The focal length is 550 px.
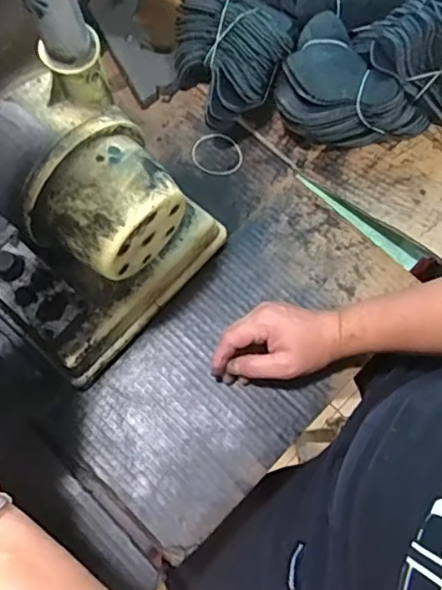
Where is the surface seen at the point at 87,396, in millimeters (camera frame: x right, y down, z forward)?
(-134, 102, 549)

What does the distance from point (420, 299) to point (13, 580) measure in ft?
1.227

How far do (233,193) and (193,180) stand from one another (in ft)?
0.154

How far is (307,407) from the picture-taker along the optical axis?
542 millimetres

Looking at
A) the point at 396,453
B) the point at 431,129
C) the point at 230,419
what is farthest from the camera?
the point at 431,129

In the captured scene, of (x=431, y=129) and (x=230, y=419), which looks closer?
(x=230, y=419)

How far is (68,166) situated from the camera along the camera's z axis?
0.403 meters

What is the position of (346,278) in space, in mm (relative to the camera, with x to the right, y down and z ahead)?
(133, -17, 583)

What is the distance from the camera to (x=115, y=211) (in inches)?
15.79

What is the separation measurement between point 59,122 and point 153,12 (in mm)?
362

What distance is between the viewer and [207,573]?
1.922ft

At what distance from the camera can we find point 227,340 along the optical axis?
51.5cm

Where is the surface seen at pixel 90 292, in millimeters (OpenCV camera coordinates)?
(-122, -2, 519)

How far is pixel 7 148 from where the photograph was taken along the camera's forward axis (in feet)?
1.328

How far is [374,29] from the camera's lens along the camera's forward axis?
0.557 m

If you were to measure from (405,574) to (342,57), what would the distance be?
0.482 meters

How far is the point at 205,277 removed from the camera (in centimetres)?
58.7

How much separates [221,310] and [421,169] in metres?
0.261

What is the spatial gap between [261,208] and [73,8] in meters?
0.310

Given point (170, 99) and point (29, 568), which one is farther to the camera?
point (170, 99)

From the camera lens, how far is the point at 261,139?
2.086 ft

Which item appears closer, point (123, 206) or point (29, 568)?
point (29, 568)

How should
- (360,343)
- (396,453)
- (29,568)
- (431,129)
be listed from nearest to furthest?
(29,568) → (396,453) → (360,343) → (431,129)
